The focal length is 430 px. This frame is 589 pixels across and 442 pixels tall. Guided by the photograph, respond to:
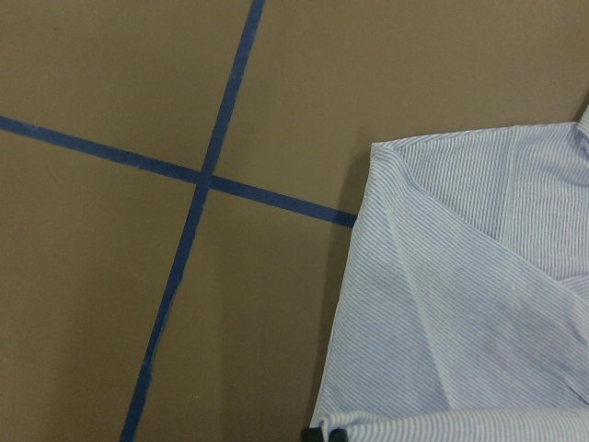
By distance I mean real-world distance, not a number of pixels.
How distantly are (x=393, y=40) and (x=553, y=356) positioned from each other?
259 mm

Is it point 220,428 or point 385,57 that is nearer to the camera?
point 220,428

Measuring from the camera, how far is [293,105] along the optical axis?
0.320 meters

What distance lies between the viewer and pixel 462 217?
0.315 meters

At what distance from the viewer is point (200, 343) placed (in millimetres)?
304

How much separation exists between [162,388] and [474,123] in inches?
11.73

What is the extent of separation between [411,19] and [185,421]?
1.112 ft

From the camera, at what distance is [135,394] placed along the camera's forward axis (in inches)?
11.84

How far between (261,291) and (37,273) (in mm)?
162

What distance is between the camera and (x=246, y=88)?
1.052 feet

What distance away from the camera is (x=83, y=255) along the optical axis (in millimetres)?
308

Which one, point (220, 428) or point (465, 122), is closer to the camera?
point (220, 428)

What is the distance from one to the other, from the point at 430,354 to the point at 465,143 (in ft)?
0.512

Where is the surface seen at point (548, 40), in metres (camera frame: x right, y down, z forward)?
(0.195, -0.141, 0.327)

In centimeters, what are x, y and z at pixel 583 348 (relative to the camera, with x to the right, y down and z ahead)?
(20.4, 8.8, 30.1)

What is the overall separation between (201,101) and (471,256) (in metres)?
0.229

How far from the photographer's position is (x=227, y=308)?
0.307 meters

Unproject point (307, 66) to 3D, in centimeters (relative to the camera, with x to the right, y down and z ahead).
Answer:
(1.0, -11.8, 32.3)

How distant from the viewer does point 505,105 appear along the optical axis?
32.3cm

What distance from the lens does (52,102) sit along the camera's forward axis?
317 mm
